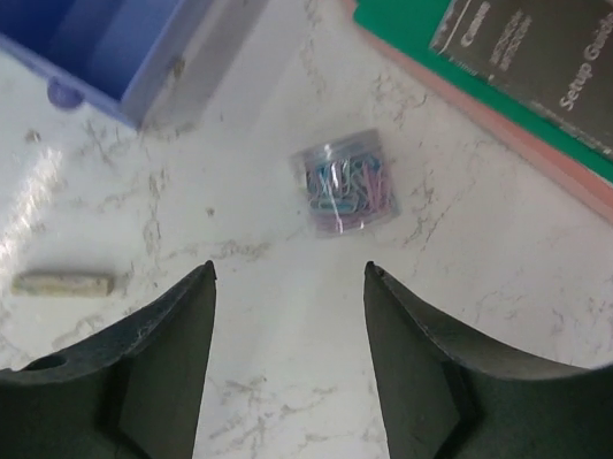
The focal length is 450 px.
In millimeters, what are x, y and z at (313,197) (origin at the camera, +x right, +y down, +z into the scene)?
(4, -19, 266)

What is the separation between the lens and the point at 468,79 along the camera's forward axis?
28.8 cm

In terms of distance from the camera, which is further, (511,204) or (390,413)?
(511,204)

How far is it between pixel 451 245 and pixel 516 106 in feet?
0.341

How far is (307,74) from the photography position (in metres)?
0.302

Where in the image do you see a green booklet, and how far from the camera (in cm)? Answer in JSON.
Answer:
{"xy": [407, 1], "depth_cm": 27.8}

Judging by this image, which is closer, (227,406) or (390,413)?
(390,413)

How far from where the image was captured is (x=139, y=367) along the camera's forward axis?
7.7cm

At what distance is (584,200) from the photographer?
333mm

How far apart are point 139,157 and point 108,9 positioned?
0.093 meters

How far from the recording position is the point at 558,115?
0.955 feet

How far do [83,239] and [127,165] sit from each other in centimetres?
5.5

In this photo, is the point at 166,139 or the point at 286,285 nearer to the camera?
the point at 166,139

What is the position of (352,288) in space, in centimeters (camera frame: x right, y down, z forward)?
(3.2, 4.1, 31.6)

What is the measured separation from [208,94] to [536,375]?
0.884ft

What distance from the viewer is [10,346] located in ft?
0.904

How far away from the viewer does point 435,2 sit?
0.281 meters

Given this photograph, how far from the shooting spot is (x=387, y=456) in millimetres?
329
